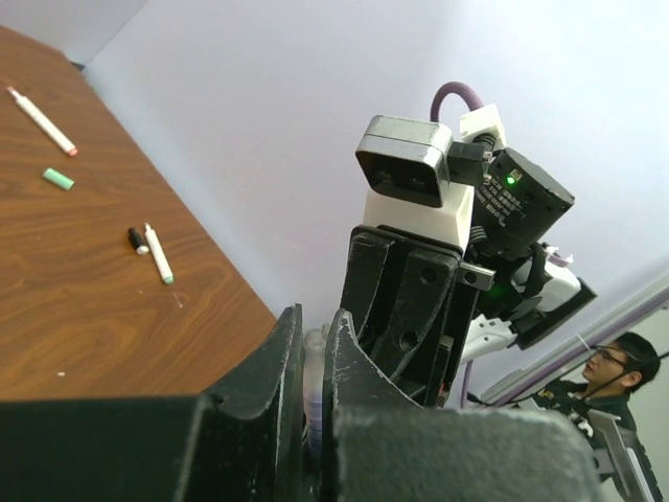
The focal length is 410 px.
Seen from the camera, point x=453, y=100 lies at a depth of 29 inches.
In terms of distance to the camera, between point x=82, y=292 and point x=209, y=39 the larger belongs to point x=209, y=39.
The straight-line distance between point x=82, y=292 and point x=597, y=58 is 34 inches.
The distance between the lens and point x=597, y=58 is 27 inches.
